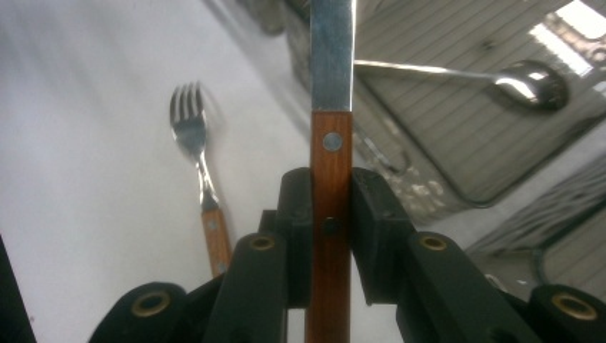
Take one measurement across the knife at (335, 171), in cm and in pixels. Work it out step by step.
True size ≈ 1.0 cm
Opposite edges: (312, 171), (351, 171)
Size in pixels = 351 - 312 = 39 px
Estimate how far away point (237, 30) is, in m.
0.251
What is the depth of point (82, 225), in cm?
21.3
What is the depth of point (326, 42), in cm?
8.8
